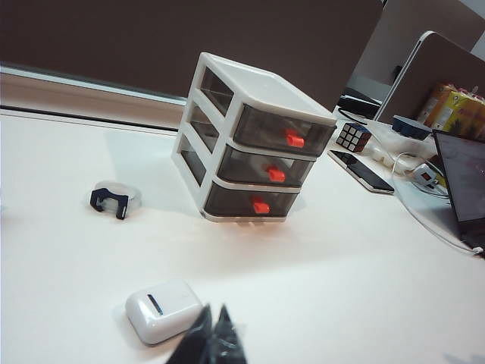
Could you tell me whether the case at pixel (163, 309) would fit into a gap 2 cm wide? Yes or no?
no

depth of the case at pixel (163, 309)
~25.9 cm

